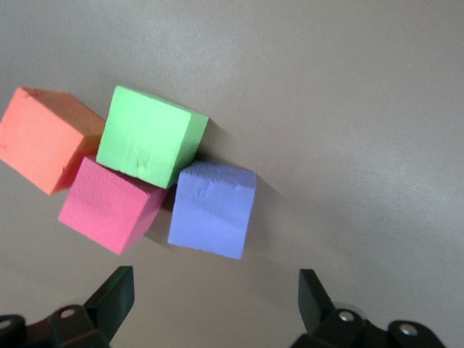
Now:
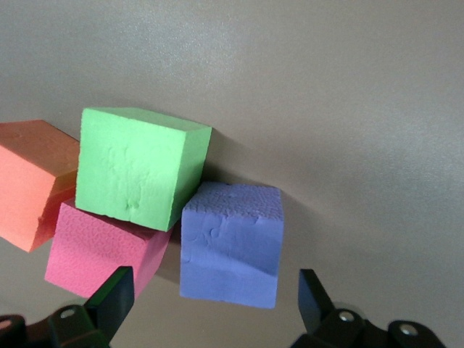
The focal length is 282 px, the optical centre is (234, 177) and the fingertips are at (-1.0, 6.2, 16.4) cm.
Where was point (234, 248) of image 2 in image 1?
[216, 207]
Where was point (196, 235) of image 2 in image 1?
[188, 193]
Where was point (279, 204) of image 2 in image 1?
[253, 180]
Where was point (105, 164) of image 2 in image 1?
[125, 130]
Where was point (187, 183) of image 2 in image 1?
[185, 155]
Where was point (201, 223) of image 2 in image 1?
[193, 184]
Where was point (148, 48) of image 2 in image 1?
[167, 49]
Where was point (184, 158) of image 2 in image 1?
[187, 134]
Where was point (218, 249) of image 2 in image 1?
[203, 206]
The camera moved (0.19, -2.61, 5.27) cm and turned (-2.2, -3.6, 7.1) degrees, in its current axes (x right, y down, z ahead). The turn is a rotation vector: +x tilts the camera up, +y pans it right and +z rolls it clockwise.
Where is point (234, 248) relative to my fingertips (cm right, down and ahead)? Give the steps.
In image 1: (216, 207)
Lens distortion: small
Corrected for the turn = (216, 207) rotated by (2.2, 3.6, -7.1) degrees = (237, 197)
Parallax in y = 197 − 248 = -51 px
Pixels from centre = 197 − 177 = 20 px
Depth = (focal length × move down − pixels from centre × move ahead) / parallax = (282 × (-2.61) − 20 × 5.27) / (-51) = (-736.02 − 105.4) / (-51) = -841.42 / (-51) = 16.5 cm
Right of the camera = (x − centre x) × depth / focal length = (234 − 234) × 16.5 / 282 = 0.0 cm
Down from the camera = (y − centre y) × depth / focal length = (248 − 177) × 16.5 / 282 = 4.2 cm
Offset = (right, down, depth) − fingertips = (0.0, 4.2, 16.5) − (-1.0, 6.2, 16.4) = (1.0, -2.0, 0.1) cm
Between the fingers? no
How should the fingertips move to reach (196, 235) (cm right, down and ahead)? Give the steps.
In image 1: (188, 193)
Lens distortion: small
Corrected for the turn = (188, 193) rotated by (2.2, 3.6, -7.1) degrees = (208, 187)
Parallax in y = 187 − 235 = -48 px
Pixels from centre = 187 − 177 = 10 px
Depth = (focal length × move down − pixels from centre × move ahead) / parallax = (282 × (-2.61) − 10 × 5.27) / (-48) = (-736.02 − 52.7) / (-48) = -788.72 / (-48) = 16.4 cm
Right of the camera = (x − centre x) × depth / focal length = (196 − 234) × 16.4 / 282 = -2.2 cm
Down from the camera = (y − centre y) × depth / focal length = (235 − 177) × 16.4 / 282 = 3.4 cm
Offset = (right, down, depth) − fingertips = (-2.2, 3.4, 16.4) − (-1.0, 6.2, 16.4) = (-1.2, -2.8, 0.0) cm
Between the fingers? no
